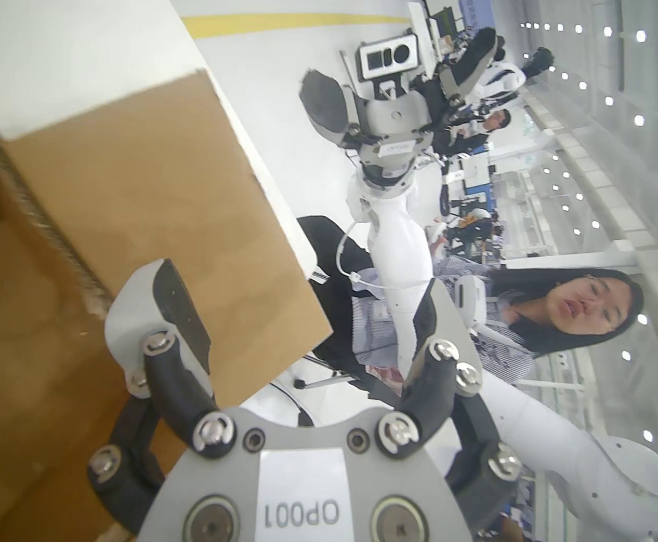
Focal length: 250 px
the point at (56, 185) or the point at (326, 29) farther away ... the point at (326, 29)
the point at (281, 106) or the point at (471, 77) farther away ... the point at (281, 106)
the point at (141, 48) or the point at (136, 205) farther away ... the point at (141, 48)
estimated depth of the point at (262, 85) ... 134.6 cm
